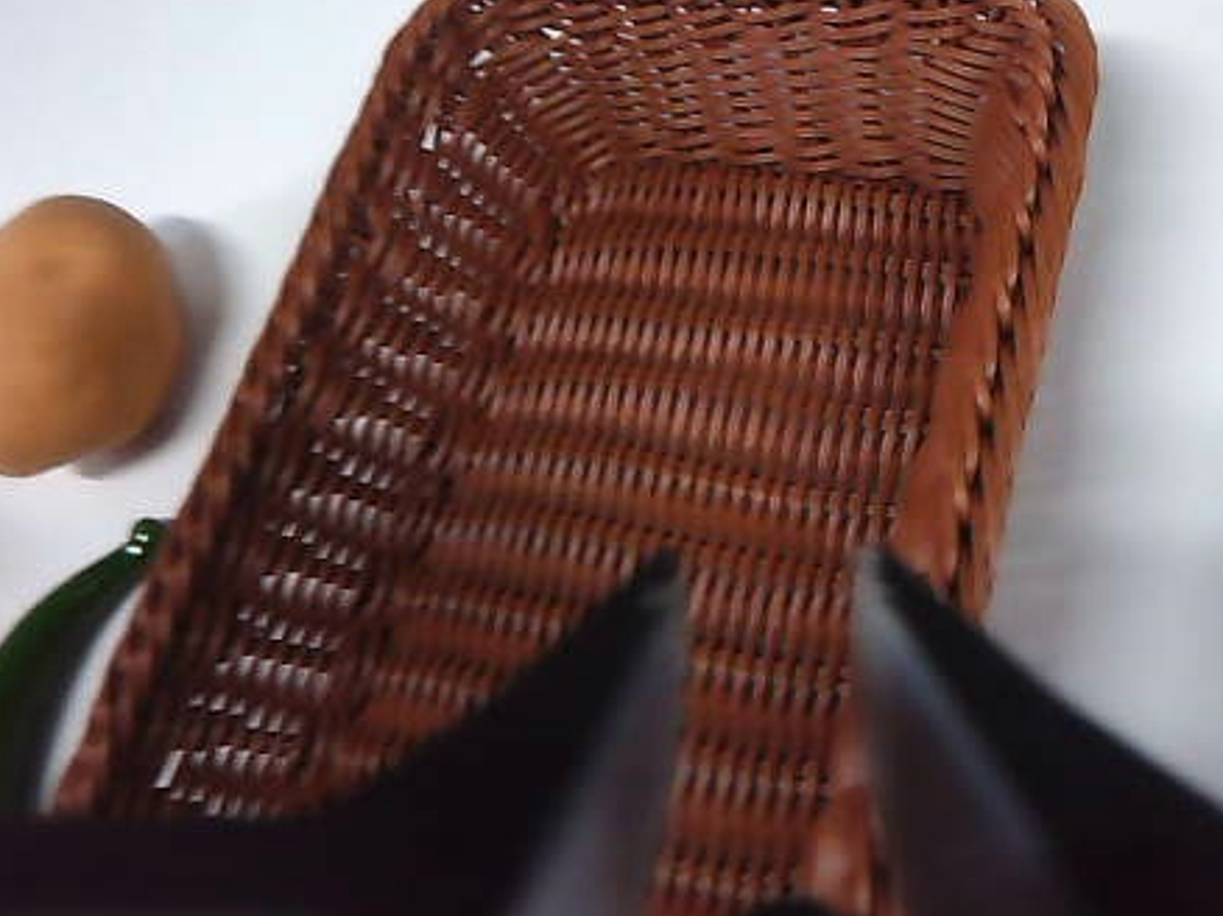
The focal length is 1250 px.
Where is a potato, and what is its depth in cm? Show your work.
Position in the image: (60, 339)
Edges: (17, 217), (90, 454)
Size in the image = √((90 - 17)² + (454 - 217)²) = 248 px
True size ≈ 7.5 cm
Depth = focal length · true size / size in the image = 1250 · 7.5 / 248 = 37.8 cm
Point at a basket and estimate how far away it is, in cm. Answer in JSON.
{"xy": [679, 258], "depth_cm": 36.9}
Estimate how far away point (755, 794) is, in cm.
29.7
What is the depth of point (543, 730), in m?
0.090
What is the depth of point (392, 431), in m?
0.344
